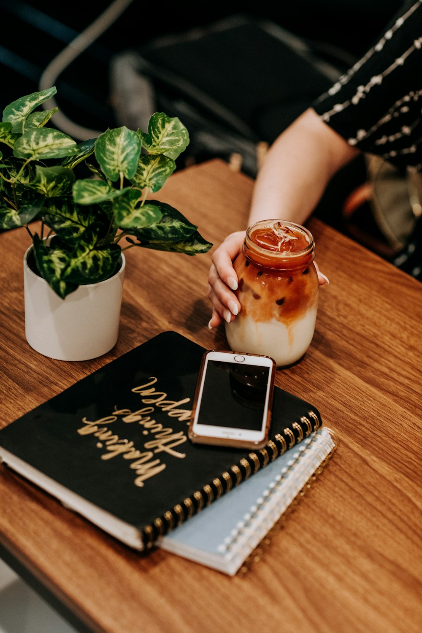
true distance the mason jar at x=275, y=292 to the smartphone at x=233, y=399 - 11.8 cm
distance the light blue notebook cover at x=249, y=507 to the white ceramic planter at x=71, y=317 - 25.8 cm
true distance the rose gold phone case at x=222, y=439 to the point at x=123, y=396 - 11.3 cm
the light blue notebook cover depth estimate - 77.7 cm
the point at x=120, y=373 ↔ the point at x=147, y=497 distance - 16.1 cm
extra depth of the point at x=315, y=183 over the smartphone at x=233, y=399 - 36.9 cm
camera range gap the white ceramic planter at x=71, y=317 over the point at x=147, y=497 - 11.5 cm
